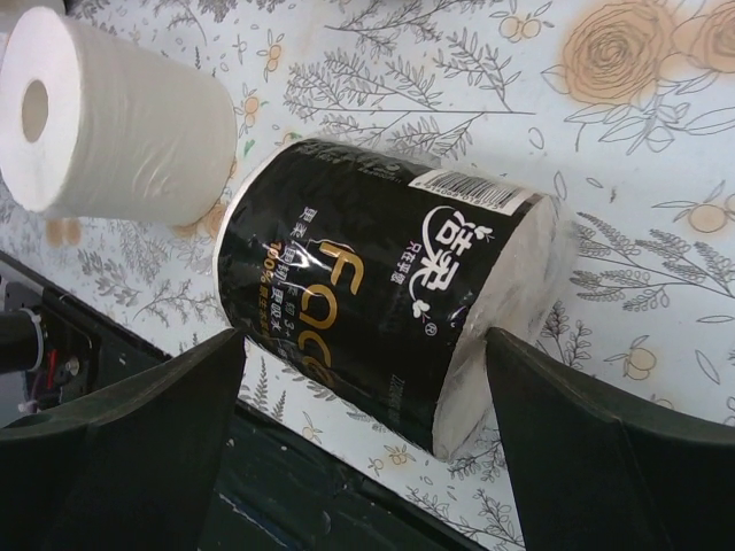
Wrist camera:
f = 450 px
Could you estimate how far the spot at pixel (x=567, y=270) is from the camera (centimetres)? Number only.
19.2

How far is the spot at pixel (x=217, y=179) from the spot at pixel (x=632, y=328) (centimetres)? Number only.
25.8

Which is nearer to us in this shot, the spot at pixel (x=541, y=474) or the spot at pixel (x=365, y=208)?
spot at pixel (x=541, y=474)

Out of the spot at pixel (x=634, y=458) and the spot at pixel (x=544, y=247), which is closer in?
spot at pixel (x=634, y=458)

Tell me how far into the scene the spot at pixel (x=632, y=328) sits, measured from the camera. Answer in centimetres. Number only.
18.5

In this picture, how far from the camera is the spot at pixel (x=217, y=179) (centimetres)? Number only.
30.5

